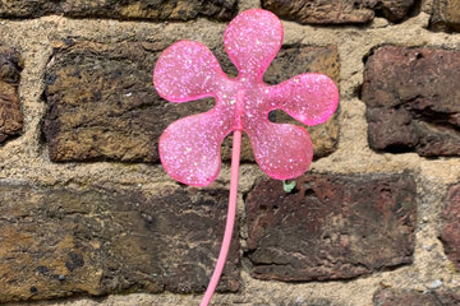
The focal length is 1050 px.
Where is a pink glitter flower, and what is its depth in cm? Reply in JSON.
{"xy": [239, 103], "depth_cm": 49.9}
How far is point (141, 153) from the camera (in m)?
0.546
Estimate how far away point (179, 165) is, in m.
0.497
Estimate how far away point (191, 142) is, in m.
0.499
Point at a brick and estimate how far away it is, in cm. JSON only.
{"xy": [28, 240], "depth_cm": 54.1}
